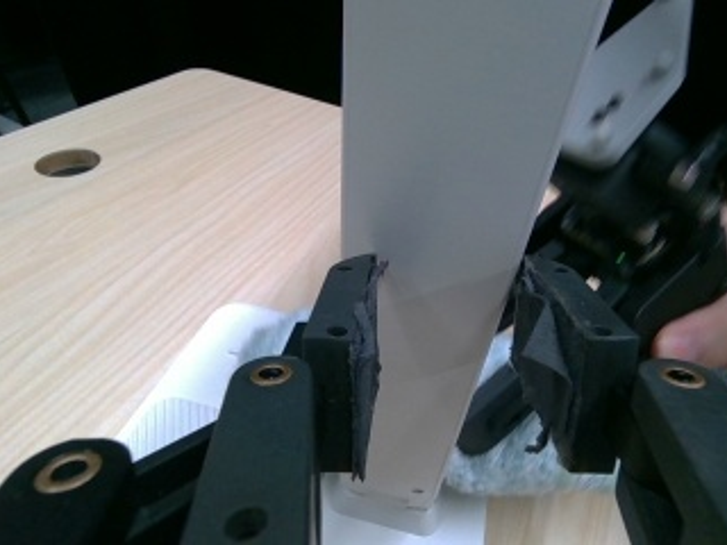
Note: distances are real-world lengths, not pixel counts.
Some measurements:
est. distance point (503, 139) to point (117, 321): 285 mm
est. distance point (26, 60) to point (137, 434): 2419 mm
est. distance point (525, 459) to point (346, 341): 144 mm
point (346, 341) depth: 74 mm
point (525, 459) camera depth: 186 mm
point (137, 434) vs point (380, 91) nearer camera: Point (380, 91)
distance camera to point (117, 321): 307 mm
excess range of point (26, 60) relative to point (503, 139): 2010 mm
